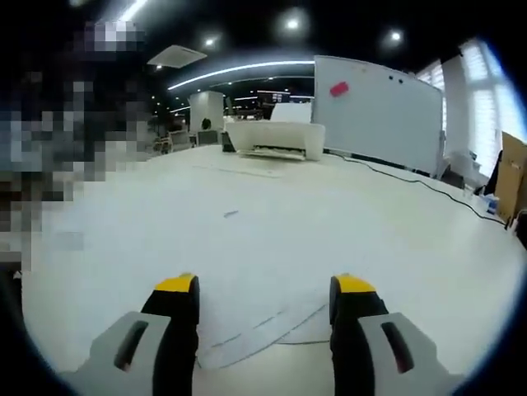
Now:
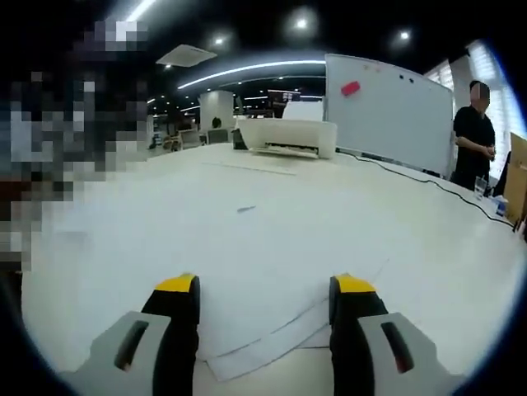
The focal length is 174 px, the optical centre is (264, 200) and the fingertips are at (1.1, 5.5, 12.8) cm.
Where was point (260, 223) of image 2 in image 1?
[249, 225]
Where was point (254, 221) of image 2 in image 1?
[246, 223]
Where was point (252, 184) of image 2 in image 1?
[240, 188]
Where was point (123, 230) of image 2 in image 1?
[119, 233]
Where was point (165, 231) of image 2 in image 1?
[159, 234]
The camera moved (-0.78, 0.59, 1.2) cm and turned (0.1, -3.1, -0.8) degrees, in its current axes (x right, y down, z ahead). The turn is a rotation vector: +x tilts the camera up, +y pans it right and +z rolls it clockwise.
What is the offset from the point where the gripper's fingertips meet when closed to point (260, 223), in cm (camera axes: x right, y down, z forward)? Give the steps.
In image 1: (249, 225)
Lens distortion: small
With the camera's turn undone = (249, 225) rotated by (-0.1, 3.1, 0.8) degrees = (258, 225)
Parallax in x = 258 - 260 = -2 px, too small to triangulate
Estimated depth ~ 20.3 cm
Right of the camera = (x - centre x) * depth / focal length = (260 - 264) * 20.3 / 174 = -0.5 cm
Down from the camera = (y - centre y) * depth / focal length = (223 - 200) * 20.3 / 174 = 2.7 cm
Offset = (right, down, depth) - fingertips = (-0.5, 2.7, 20.3) - (1.1, 5.5, 12.8) = (-1.6, -2.8, 7.5) cm
Between the fingers? no
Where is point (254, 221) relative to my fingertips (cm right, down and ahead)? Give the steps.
In image 1: (246, 223)
Lens distortion: small
With the camera's turn undone = (246, 223) rotated by (-0.1, 3.1, 0.8) degrees = (255, 223)
Parallax in y = 223 - 221 = 2 px, too small to triangulate
Estimated depth ~ 20.6 cm
Right of the camera = (x - centre x) * depth / focal length = (254 - 264) * 20.6 / 174 = -1.2 cm
Down from the camera = (y - centre y) * depth / focal length = (221 - 200) * 20.6 / 174 = 2.5 cm
Offset = (right, down, depth) - fingertips = (-1.2, 2.5, 20.6) - (1.1, 5.5, 12.8) = (-2.3, -3.0, 7.8) cm
Between the fingers? no
